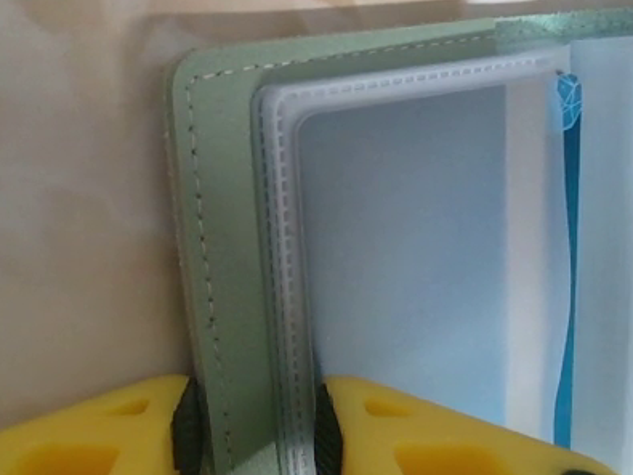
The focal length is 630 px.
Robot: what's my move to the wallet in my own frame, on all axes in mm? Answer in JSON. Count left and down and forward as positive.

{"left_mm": -43, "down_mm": -16, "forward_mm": 26}

